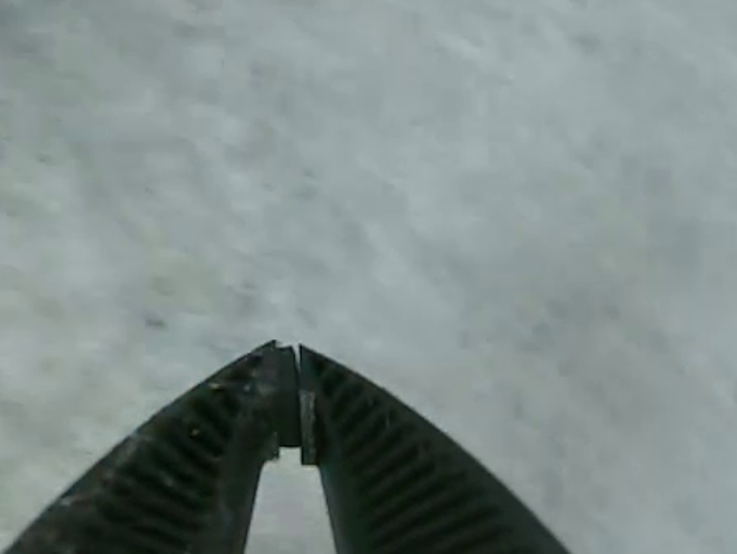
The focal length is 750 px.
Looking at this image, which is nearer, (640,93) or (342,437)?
(342,437)

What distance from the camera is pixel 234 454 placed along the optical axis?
0.11 metres

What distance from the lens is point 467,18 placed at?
26.8 cm

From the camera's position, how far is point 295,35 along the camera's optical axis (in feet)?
0.82

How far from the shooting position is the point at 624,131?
0.29 metres

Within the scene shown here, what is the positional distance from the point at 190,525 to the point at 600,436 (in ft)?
0.81

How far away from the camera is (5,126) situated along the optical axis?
0.23m

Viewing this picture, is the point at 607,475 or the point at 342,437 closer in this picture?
the point at 342,437

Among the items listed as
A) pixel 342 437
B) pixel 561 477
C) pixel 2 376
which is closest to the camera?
pixel 342 437

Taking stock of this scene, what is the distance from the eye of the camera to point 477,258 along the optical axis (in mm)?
283

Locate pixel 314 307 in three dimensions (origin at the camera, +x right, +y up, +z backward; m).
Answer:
(-0.020, -0.011, -0.268)

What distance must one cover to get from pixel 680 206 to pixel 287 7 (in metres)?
0.17

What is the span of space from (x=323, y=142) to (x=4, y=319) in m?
0.12

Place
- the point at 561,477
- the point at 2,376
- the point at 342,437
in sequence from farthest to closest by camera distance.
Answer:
1. the point at 561,477
2. the point at 2,376
3. the point at 342,437

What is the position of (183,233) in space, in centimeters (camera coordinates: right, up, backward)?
(-6.2, 1.5, -25.1)

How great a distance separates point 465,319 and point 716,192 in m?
0.12

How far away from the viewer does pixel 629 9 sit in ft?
0.93

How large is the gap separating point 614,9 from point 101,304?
0.702ft

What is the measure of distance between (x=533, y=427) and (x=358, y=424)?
0.645 feet

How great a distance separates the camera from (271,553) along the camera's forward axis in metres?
0.28

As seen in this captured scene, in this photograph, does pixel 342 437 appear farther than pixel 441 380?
No

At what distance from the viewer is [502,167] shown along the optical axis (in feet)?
0.92

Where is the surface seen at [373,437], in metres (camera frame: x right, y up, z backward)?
(0.001, -0.025, -0.115)
